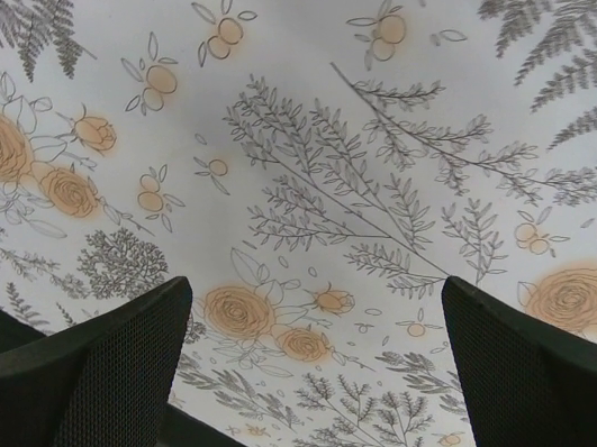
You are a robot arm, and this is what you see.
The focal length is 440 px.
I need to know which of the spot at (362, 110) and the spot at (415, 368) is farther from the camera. Farther: the spot at (415, 368)
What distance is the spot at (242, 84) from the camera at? The spot at (242, 84) sits about 180 mm away.
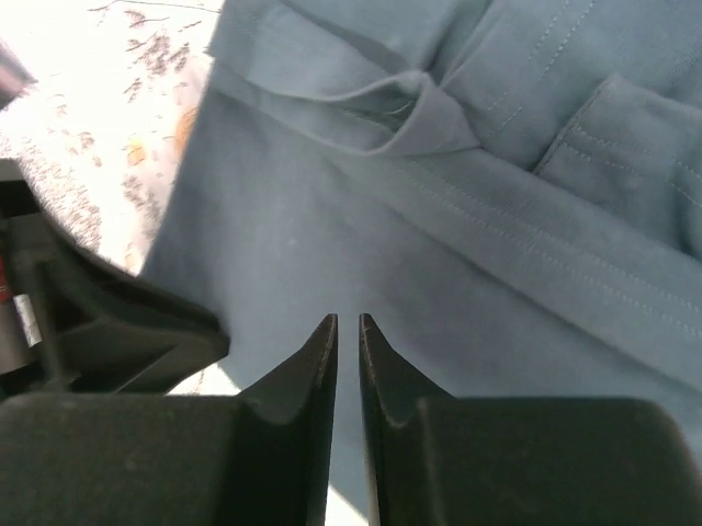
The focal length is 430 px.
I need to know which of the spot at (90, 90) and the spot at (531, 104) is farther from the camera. Farther: the spot at (90, 90)
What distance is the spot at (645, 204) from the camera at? The spot at (645, 204) sits about 138 mm away.
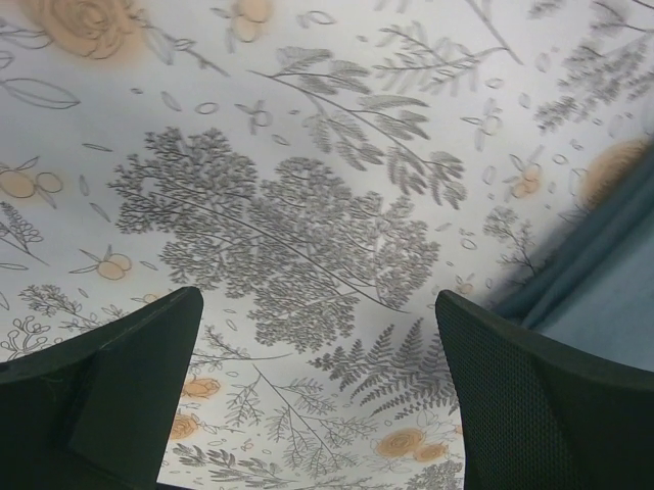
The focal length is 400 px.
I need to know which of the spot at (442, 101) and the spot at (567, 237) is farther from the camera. Farther: the spot at (567, 237)
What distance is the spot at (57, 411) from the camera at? The spot at (57, 411) sits about 70 mm away.
